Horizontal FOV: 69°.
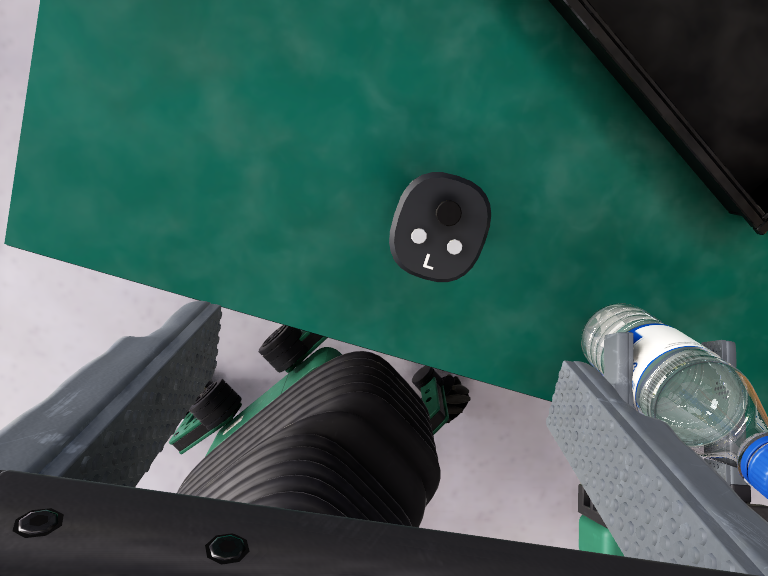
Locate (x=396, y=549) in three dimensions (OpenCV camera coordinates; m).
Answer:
(0.002, 0.031, 0.068)

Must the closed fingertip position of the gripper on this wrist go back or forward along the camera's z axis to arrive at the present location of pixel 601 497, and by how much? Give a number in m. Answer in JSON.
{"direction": "back", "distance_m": 0.039}

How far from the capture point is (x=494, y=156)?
1.516 feet

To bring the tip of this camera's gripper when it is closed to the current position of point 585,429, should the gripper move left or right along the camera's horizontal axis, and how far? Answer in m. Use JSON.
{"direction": "right", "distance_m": 0.056}

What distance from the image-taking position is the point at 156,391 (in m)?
0.13

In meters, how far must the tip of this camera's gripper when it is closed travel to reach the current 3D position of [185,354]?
0.07

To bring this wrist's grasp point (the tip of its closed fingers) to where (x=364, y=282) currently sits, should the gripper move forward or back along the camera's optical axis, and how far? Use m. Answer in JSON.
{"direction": "forward", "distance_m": 0.303}

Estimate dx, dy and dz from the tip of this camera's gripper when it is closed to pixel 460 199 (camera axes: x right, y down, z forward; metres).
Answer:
(0.047, -0.081, 0.171)

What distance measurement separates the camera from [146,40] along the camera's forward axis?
1.432ft

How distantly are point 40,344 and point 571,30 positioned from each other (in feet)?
4.57

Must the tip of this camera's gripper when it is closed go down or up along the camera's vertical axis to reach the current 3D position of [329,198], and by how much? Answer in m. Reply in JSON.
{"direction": "up", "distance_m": 0.100}

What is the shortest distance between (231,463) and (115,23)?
67.5 centimetres

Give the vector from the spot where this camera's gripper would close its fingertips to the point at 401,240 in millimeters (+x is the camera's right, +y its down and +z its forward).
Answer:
(10, -56, 177)

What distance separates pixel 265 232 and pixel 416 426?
1.696ft

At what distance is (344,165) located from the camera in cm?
46.2

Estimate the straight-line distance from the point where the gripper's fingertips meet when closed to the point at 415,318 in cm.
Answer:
31.3

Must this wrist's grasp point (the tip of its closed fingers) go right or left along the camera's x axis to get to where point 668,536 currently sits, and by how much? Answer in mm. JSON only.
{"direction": "right", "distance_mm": 56}

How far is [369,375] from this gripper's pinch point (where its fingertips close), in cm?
73.9

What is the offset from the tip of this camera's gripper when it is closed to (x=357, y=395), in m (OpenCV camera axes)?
(-0.041, 0.135, 0.657)

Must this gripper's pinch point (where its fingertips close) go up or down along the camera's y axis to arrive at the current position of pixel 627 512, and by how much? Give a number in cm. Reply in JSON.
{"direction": "down", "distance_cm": 2.7}
